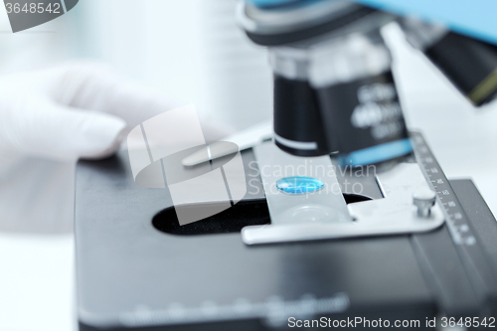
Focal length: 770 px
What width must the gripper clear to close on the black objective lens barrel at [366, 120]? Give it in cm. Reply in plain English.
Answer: 2.6 cm, roughly.
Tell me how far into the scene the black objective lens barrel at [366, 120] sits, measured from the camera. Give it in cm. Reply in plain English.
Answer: Close to 22.2 cm.
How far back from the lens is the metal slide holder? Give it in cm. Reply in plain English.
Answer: The depth is 28.2 cm.
